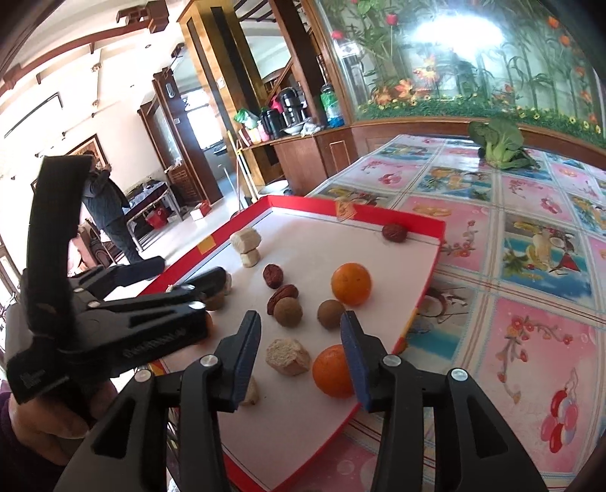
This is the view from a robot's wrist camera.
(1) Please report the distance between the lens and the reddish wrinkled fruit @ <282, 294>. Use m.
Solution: Roughly 0.191 metres from the viewpoint.
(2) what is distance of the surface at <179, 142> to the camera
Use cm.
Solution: It's 292.4 centimetres away.
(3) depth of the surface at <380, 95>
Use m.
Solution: The depth is 1.100 metres.
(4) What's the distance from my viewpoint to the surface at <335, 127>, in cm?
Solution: 131.7 centimetres from the camera.
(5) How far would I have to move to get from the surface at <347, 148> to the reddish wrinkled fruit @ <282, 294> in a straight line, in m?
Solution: Around 1.442 metres.
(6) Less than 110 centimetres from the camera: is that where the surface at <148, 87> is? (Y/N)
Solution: N.
